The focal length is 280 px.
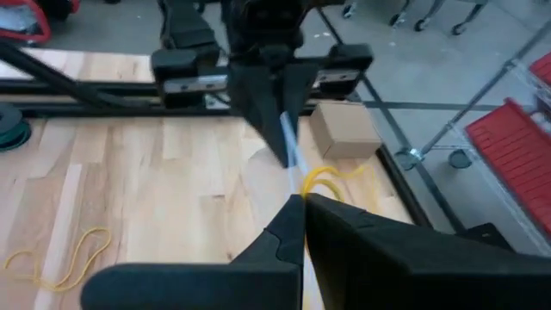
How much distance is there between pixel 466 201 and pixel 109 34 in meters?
2.373

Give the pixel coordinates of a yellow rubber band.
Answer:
(331,177)

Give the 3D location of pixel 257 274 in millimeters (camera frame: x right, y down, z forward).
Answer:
(-2, 15, 36)

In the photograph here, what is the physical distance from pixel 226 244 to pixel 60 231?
0.211m

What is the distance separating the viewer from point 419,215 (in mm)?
479

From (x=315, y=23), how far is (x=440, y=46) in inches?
54.44

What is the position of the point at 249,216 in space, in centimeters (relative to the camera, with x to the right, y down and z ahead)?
(-4.2, 9.1, 42.3)

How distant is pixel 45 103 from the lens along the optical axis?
1.460 feet

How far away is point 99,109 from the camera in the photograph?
1.518 feet

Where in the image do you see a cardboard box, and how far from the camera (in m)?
[344,129], 0.522 m

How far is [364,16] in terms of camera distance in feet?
9.385

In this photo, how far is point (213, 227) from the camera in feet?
1.312

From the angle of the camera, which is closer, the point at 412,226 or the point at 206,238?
the point at 412,226

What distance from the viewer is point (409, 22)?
303.1 centimetres

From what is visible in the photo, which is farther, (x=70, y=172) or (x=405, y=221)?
(x=405, y=221)

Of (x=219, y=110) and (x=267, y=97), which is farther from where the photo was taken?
(x=219, y=110)

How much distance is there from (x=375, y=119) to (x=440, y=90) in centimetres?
86.9

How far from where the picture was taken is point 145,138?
468 millimetres

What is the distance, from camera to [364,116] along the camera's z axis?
1.833 ft
